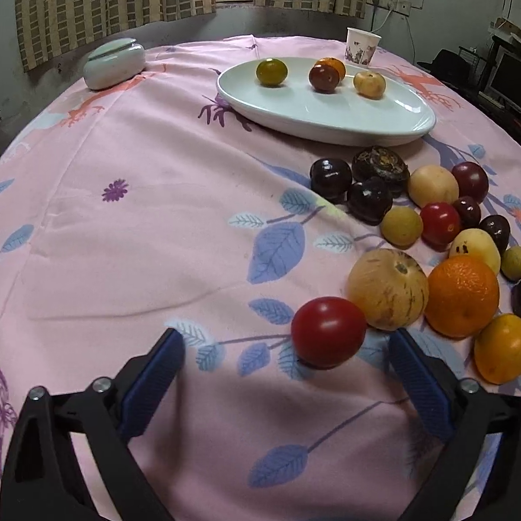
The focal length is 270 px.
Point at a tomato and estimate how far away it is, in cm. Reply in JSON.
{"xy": [327, 329], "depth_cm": 10.4}
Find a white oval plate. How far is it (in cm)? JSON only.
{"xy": [341, 116], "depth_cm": 26.2}
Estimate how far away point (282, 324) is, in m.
0.13
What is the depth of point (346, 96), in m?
0.30
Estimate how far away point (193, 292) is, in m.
0.13
